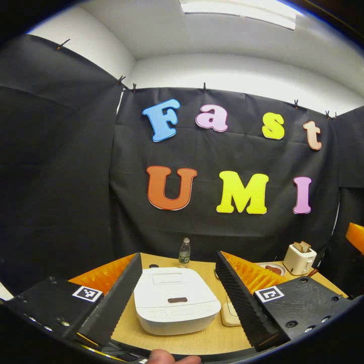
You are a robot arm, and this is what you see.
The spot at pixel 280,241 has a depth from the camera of 851 mm.
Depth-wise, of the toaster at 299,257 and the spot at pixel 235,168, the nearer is the toaster at 299,257.
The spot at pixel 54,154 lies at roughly 583 mm from the camera.
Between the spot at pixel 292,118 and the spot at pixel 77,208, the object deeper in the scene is the spot at pixel 292,118.
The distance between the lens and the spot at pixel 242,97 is 955 mm.
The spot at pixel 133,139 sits 978 mm from the camera.
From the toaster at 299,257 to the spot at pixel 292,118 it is 1015 mm.
